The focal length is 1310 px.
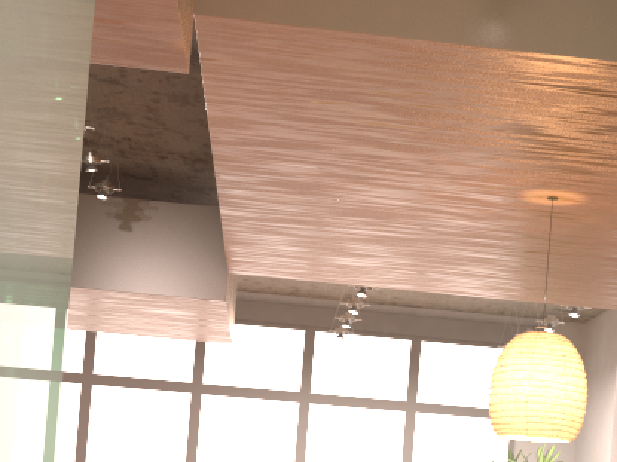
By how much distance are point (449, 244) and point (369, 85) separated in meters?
2.42

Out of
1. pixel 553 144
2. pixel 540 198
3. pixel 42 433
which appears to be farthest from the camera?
pixel 540 198

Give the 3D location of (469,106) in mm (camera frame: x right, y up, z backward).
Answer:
(545, 414, -4558)

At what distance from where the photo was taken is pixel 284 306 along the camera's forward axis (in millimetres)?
12540

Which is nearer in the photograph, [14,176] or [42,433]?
[14,176]

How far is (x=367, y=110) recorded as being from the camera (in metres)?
4.72

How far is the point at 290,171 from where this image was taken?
563 centimetres

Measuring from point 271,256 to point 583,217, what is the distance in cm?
213

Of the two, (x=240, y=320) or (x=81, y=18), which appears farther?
(x=240, y=320)

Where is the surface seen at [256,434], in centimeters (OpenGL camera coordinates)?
(-50, -191, -1232)

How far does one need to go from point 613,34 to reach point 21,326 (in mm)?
2828

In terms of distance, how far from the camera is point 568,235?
20.7ft

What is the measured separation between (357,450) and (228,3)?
346 inches

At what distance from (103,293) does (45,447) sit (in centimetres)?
649

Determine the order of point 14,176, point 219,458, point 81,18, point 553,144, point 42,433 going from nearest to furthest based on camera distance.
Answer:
point 14,176 → point 42,433 → point 81,18 → point 553,144 → point 219,458

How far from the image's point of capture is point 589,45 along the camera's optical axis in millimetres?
4023

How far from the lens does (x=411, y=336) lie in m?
12.6

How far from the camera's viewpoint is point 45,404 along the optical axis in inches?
70.5

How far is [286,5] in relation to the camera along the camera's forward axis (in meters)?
4.01

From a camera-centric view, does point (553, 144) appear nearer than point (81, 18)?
No

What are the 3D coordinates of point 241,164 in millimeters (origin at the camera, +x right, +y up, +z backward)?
(-273, 266, -5589)

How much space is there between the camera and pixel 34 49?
5.25 ft

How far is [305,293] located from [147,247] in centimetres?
435
